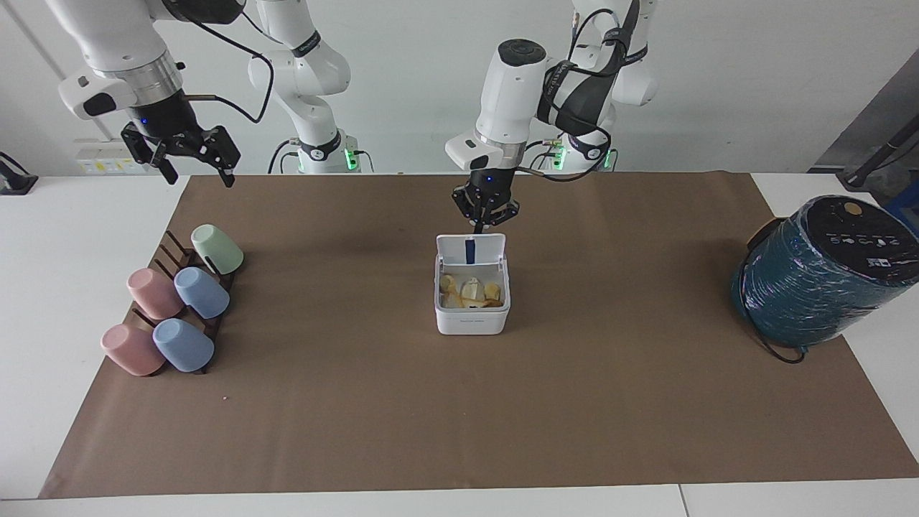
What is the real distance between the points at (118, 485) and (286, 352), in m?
0.345
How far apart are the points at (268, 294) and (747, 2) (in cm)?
179.2
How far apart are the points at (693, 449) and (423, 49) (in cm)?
147.6
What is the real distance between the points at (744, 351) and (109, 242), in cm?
149.7
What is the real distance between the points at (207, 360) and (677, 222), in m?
1.147
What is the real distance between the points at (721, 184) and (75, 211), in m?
1.731
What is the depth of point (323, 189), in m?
1.205
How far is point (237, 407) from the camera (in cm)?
85.7
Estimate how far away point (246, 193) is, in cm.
118.7
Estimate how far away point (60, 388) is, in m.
0.869
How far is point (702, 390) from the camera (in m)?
0.895
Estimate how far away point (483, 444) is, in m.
0.826
